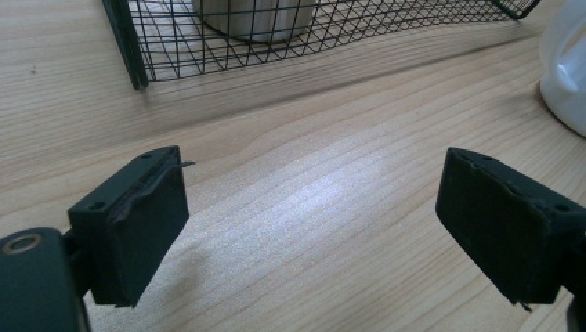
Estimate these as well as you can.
Question: What is the depth value of the spot at (444, 298)?
Answer: roughly 135 millimetres

Question: how about the spot at (455, 249), is it farther than 360 millimetres from the camera
(Y/N)
Answer: N

Question: Which lies at the greater depth: the spot at (547, 109) or the spot at (286, 115)?
Answer: the spot at (547, 109)

Question: distance camera the spot at (28, 162)
Answer: roughly 132 millimetres

